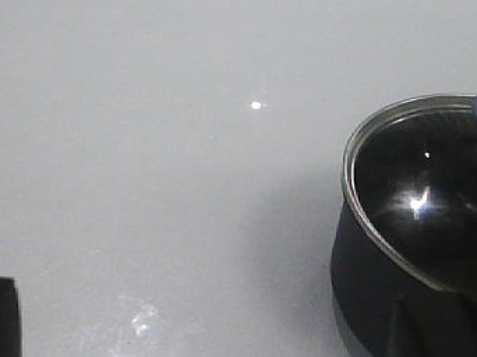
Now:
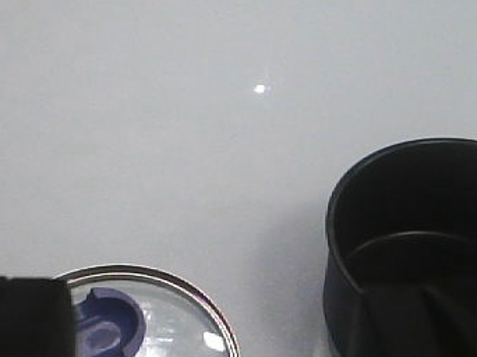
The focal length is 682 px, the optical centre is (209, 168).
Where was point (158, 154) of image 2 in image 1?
[156, 116]
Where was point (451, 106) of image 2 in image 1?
[465, 87]
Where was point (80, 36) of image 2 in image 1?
[80, 0]
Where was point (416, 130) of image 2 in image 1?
hidden
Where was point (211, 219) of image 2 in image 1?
[209, 182]
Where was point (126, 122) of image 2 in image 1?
[123, 83]
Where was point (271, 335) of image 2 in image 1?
[269, 300]
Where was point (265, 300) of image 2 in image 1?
[265, 264]
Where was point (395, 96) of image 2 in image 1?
[406, 75]
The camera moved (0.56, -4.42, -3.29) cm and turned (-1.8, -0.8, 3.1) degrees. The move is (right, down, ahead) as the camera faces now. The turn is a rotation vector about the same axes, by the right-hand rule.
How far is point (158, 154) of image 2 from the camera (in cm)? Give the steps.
In image 1: (156, 116)
Lens distortion: small
Corrected for the turn = (156, 116) rotated by (1.8, 0.8, -3.1) degrees = (162, 97)
Disparity in y = 97 - 154 = -57 px
Pixels from centre = 97 - 168 = -71 px
Depth = (focal length * move down - pixels from centre * move ahead) / disparity = (682 * (-4.42) - (-71) * (-3.29)) / (-57) = (-3014.44 - 233.59) / (-57) = -3248.03 / (-57) = 57.0 cm
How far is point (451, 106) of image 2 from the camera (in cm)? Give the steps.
In image 1: (465, 87)
Lens distortion: small
Corrected for the turn = (465, 87) rotated by (1.8, 0.8, -3.1) degrees = (472, 51)
Disparity in y = 51 - 106 = -55 px
Pixels from centre = 51 - 168 = -117 px
Depth = (focal length * move down - pixels from centre * move ahead) / disparity = (682 * (-4.42) - (-117) * (-3.29)) / (-55) = (-3014.44 - 384.93) / (-55) = -3399.37 / (-55) = 61.8 cm
